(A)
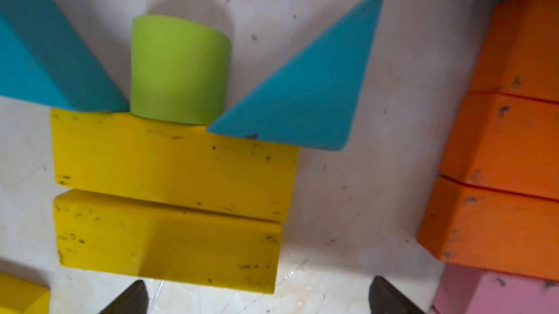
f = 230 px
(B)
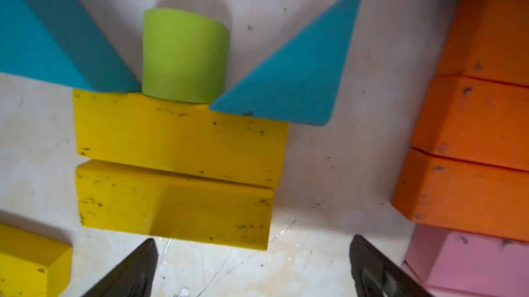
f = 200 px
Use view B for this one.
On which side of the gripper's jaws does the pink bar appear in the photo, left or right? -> right
